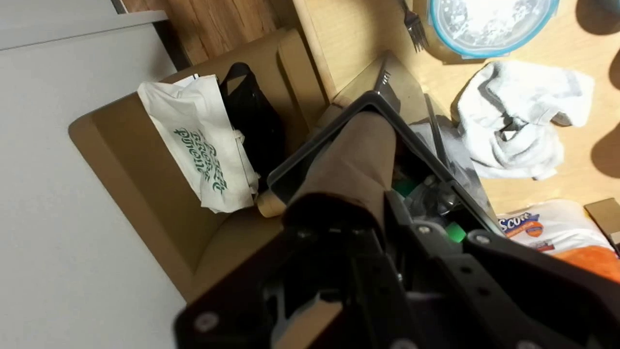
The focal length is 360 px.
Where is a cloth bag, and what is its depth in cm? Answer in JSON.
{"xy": [186, 109], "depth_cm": 98.8}
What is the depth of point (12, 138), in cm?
83.9
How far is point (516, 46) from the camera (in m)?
0.489
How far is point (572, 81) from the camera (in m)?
0.549
